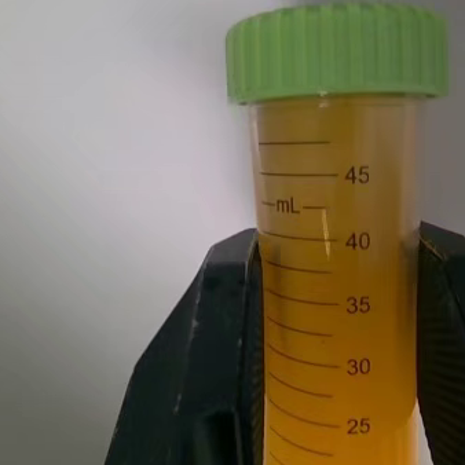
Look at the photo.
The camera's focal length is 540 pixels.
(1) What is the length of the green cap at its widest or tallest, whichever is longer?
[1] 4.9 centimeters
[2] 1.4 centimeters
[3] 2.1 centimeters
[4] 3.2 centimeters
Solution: 4
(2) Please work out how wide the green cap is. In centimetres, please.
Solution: 1.2 centimeters
